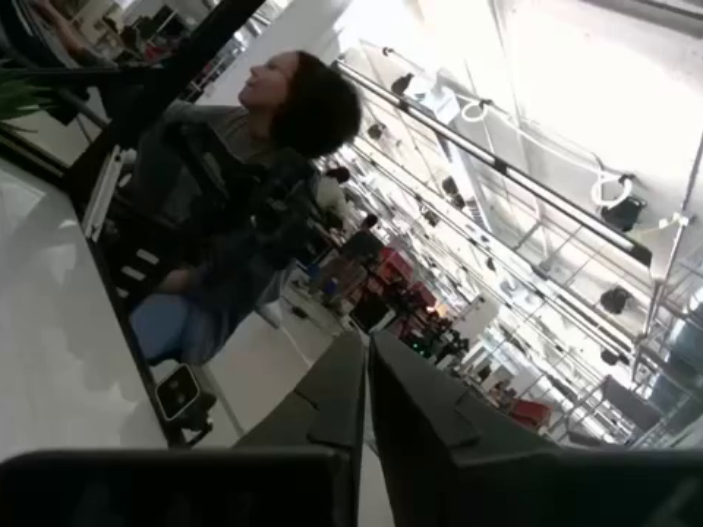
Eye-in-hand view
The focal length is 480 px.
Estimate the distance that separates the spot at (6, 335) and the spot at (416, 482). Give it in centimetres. About 45.5 centimetres
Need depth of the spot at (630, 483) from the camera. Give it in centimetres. About 3.6 centimetres
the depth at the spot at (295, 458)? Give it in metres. About 0.034 metres
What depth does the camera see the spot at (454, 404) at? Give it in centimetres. About 7.1 centimetres
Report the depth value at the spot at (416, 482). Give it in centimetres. About 7.1 centimetres
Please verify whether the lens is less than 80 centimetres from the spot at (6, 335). Yes
